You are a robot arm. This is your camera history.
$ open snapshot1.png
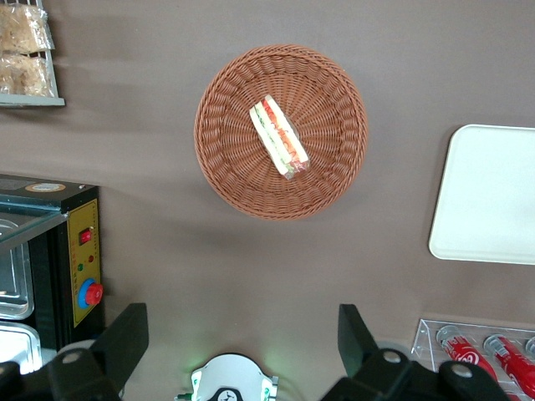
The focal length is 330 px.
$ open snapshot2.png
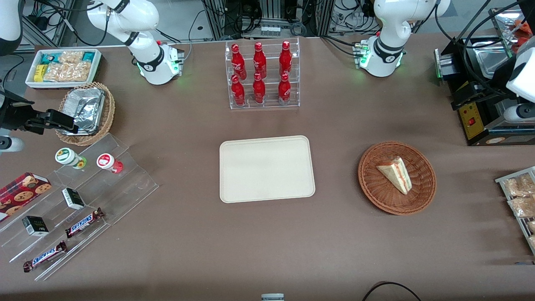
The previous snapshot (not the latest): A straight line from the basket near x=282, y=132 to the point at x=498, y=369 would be seventy centimetres long.
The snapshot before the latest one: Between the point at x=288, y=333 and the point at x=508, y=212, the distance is fifty-one centimetres.
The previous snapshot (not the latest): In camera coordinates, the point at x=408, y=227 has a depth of sixty-four centimetres.
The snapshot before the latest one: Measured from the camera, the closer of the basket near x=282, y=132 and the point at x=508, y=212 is the basket near x=282, y=132.
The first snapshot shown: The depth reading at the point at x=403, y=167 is sixty-one centimetres.
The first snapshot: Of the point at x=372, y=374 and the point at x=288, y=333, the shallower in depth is the point at x=372, y=374.
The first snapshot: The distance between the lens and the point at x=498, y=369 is seventy centimetres.
